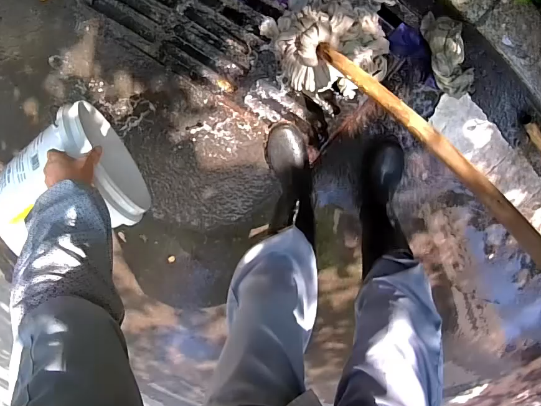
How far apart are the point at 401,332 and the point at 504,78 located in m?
0.675

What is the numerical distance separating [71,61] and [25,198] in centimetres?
51.7

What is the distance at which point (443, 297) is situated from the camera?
1.318 meters

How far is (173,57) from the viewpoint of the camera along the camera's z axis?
35.38 inches

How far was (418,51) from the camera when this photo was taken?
2.660 ft

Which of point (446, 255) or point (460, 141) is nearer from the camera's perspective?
point (460, 141)

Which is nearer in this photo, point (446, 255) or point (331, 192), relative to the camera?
point (331, 192)

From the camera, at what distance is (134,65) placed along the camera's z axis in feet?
2.960

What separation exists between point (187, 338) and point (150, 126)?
3.308 ft

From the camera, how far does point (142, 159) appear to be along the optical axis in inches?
42.02

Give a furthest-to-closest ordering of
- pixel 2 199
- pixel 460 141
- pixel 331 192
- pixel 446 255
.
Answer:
pixel 446 255
pixel 331 192
pixel 460 141
pixel 2 199

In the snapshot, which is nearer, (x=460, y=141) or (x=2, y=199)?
(x=2, y=199)

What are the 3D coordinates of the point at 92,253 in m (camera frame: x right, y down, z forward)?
(-0.215, 0.066, 0.427)

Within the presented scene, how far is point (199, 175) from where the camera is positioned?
1.079 m

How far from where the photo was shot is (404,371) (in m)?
0.558

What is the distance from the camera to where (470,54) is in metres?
0.785

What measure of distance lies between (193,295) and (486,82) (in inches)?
47.20

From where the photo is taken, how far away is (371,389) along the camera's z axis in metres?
0.549

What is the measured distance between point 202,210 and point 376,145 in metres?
0.547

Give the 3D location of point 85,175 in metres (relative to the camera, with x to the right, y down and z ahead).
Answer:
(-0.273, -0.036, 0.520)

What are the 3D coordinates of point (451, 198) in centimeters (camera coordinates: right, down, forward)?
(54.6, -0.3, 106.7)

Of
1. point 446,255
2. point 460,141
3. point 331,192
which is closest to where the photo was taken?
point 460,141

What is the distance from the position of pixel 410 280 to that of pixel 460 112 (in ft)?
1.542
